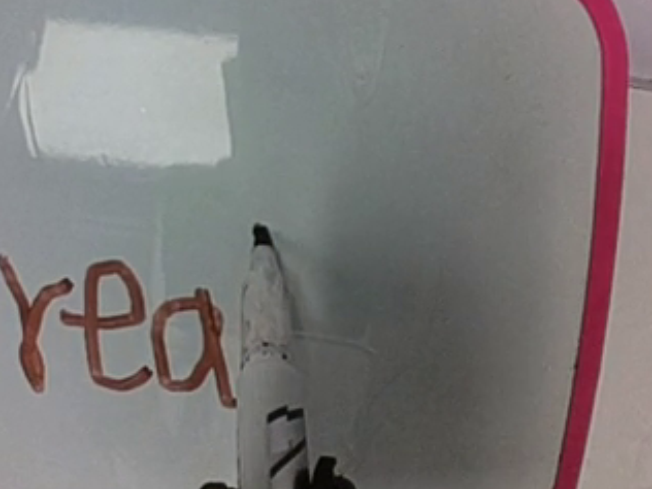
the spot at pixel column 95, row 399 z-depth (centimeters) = 15.2
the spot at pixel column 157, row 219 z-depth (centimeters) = 14.1
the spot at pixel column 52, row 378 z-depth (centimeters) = 15.0
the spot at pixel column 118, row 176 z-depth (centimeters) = 13.8
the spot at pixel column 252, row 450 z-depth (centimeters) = 9.9
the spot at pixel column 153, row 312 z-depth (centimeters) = 14.6
